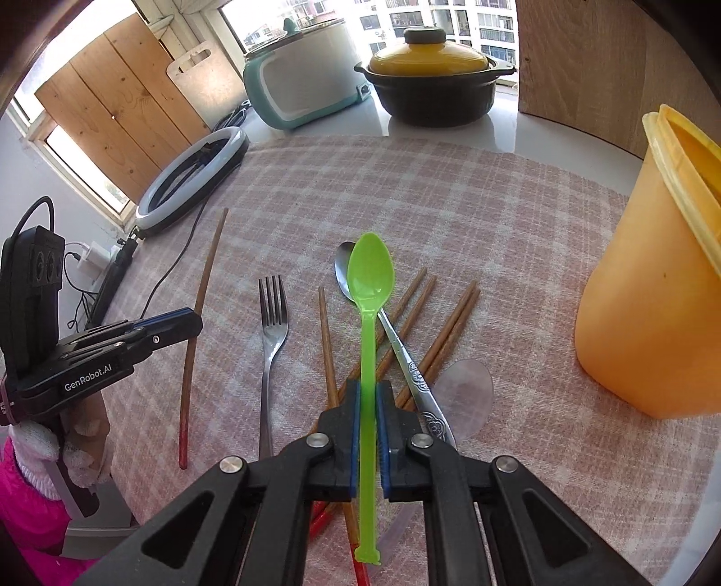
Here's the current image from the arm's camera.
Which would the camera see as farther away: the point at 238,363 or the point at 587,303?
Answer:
the point at 238,363
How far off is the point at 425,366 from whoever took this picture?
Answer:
0.164 m
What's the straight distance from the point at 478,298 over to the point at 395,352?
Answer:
0.067 m
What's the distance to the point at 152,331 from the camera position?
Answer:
0.140 m
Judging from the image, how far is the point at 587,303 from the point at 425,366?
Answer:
0.113 m
